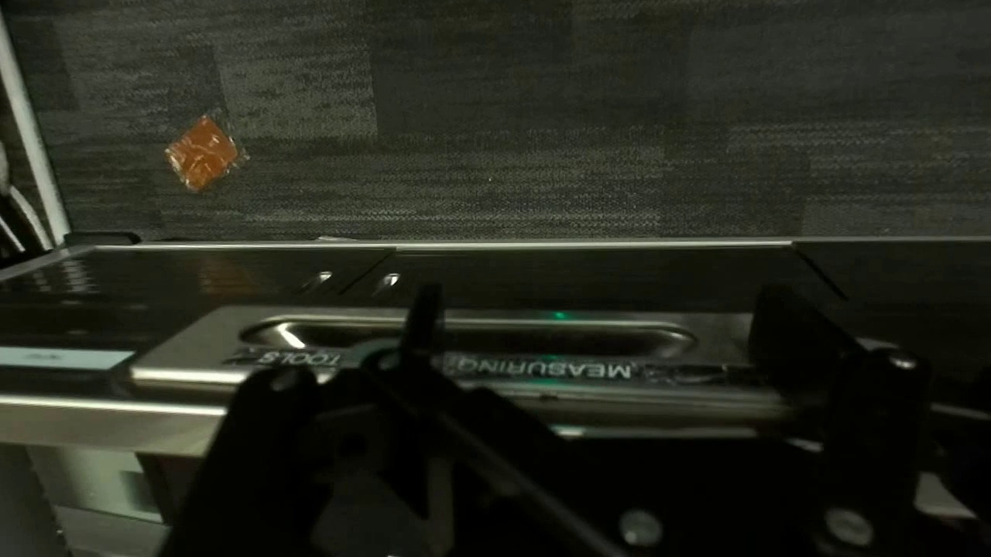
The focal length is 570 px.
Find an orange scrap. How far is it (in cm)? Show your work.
Pixel: (202, 153)
Opposite edges: (184, 133), (222, 177)
Size in pixels = √((222 − 184)² + (177 − 133)²) = 58 px
True size ≈ 10.7 cm
Depth = focal length × true size ÷ size in pixels = 570 × 10.7 ÷ 58 = 105.2 cm
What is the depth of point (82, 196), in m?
1.19
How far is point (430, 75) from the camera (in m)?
0.98
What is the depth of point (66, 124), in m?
1.14
